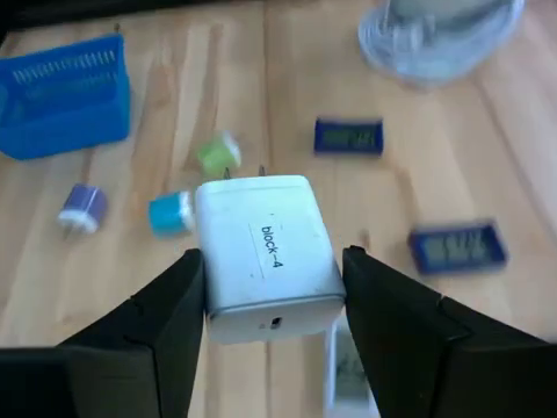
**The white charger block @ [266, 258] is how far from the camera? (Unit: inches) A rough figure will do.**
4 inches.

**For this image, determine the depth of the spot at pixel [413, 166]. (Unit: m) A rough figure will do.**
Maybe 0.35 meters.

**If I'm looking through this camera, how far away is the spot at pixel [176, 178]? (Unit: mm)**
Depth: 360 millimeters.

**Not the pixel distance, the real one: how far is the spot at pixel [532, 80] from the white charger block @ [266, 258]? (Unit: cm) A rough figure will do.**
Straight line: 41 centimeters.

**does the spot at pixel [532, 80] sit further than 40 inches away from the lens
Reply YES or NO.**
NO

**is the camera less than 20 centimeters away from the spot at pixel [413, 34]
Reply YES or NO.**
NO

